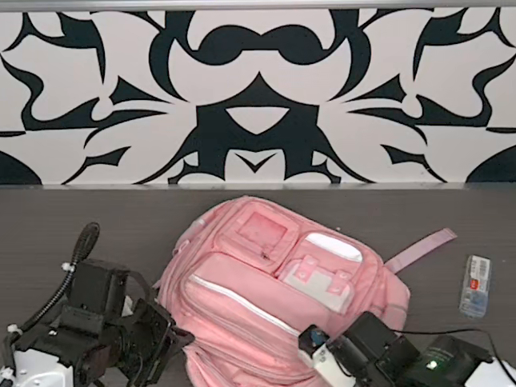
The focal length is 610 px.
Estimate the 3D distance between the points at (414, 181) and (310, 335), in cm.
66.6
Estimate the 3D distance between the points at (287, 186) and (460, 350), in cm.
76.4
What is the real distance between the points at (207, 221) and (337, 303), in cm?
27.0
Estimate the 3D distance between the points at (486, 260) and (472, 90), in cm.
31.7
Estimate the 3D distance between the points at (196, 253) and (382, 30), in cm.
49.3
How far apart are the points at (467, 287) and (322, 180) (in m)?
0.376
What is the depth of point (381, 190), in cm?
125.8
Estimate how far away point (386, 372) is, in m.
0.626
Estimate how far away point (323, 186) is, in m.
1.302
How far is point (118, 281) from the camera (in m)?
0.695
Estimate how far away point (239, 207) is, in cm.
109.8
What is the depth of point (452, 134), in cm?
118.5
